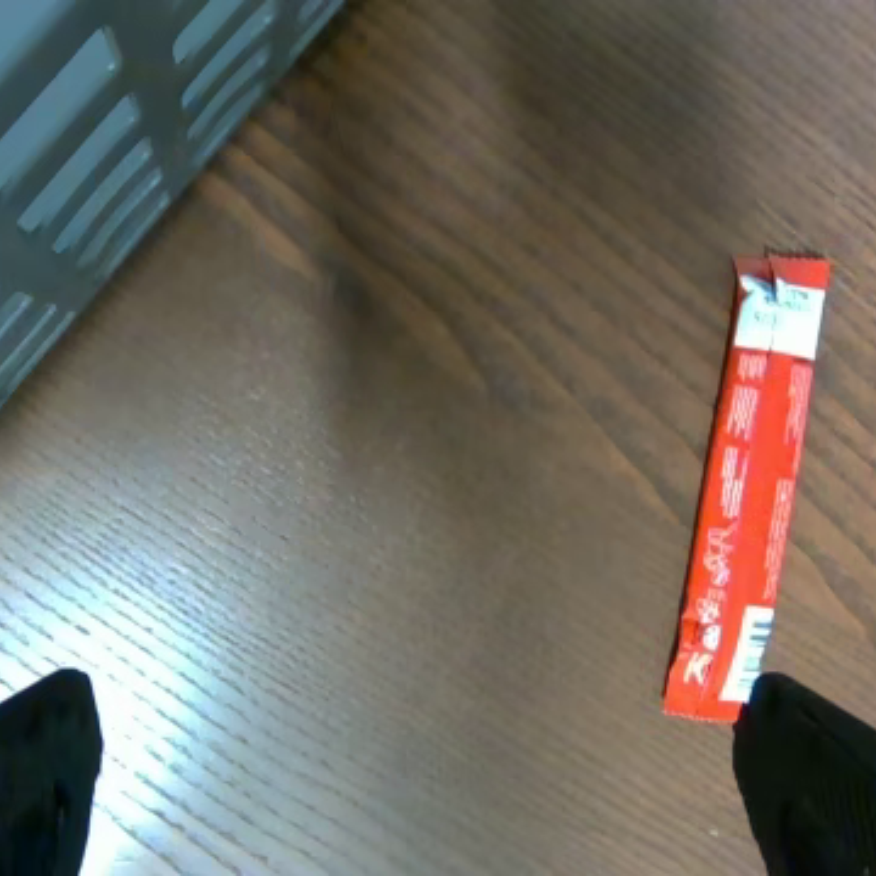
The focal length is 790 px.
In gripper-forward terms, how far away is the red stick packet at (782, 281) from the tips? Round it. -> ~7 in
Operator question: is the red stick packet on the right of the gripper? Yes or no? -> yes
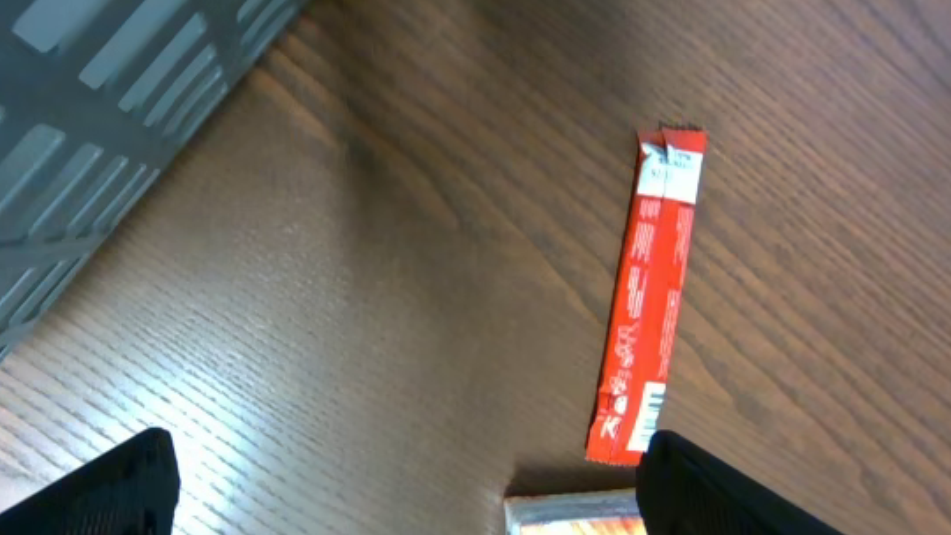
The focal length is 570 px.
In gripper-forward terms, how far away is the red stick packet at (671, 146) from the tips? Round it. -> ~7 in
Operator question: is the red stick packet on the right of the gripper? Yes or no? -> yes
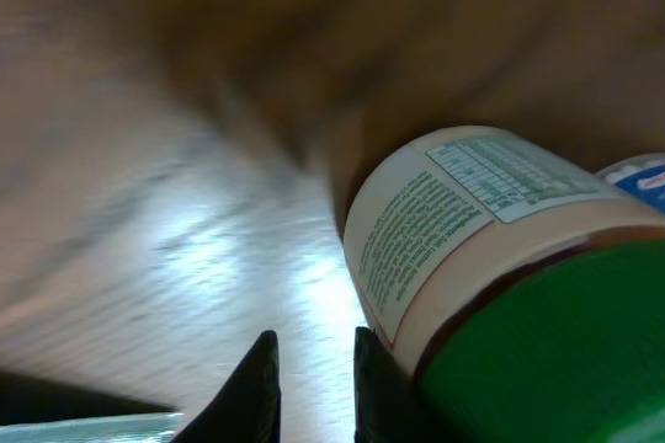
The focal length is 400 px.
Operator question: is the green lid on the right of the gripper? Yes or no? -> yes
